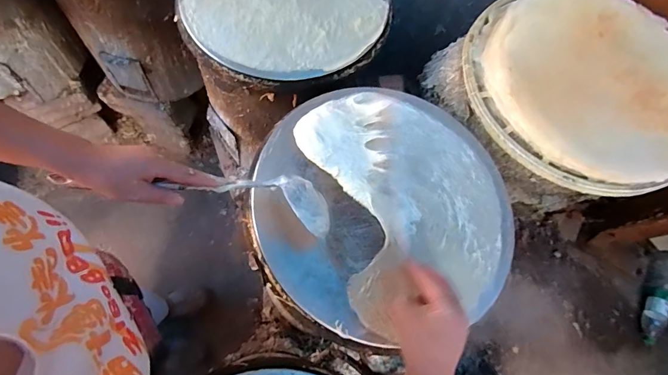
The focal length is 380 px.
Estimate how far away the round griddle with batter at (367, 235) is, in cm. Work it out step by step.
Opposite edges: (249, 218), (513, 218)
Actual size ≈ 37.7 cm
Apparent size = 513 − 249 = 264 px
Depth = focal length × actual size ÷ apparent size = 380 × 37.7 ÷ 264 = 54.3 cm
